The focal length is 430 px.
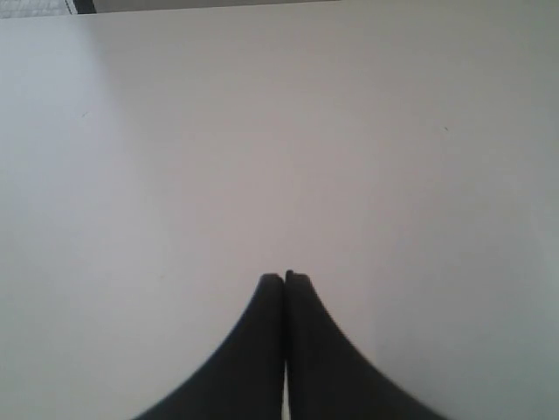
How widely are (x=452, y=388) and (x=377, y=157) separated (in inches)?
7.74

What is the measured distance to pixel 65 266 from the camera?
295 mm

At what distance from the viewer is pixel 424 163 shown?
0.36m

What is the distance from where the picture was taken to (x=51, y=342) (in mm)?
250

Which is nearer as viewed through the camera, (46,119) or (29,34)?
(46,119)

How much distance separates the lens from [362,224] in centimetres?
31.0

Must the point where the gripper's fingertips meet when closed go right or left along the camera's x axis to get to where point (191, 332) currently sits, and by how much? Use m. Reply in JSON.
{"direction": "left", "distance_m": 0.052}

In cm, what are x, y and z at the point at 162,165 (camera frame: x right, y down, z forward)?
(-10.1, -2.2, 37.6)

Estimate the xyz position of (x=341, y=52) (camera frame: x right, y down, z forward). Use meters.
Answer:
(0.077, -0.169, 0.527)

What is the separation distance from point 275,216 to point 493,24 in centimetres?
44.3

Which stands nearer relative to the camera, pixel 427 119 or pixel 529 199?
pixel 529 199

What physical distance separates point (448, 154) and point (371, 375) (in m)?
0.33

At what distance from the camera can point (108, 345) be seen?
0.811 feet

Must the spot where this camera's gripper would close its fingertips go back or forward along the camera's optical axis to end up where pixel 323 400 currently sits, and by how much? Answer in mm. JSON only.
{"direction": "back", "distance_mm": 56}

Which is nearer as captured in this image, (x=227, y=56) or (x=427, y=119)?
(x=427, y=119)

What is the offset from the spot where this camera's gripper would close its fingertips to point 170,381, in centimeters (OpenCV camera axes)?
(-5.8, 6.9, 11.0)

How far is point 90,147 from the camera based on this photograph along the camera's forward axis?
40.3 cm

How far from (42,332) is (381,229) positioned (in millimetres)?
225

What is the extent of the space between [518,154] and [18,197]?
0.41m

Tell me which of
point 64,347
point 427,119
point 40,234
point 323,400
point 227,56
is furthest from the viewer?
point 227,56

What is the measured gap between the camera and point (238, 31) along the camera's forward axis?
1.924 ft

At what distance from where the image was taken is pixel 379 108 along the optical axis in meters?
0.43

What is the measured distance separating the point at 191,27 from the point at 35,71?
0.21 metres

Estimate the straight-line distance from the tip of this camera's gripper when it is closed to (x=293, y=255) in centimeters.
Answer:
17.2

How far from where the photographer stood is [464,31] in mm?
557

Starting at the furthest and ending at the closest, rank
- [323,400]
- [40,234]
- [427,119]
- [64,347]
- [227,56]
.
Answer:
[227,56] > [427,119] > [40,234] > [64,347] > [323,400]

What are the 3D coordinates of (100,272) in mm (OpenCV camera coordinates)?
(-118, 55, 290)
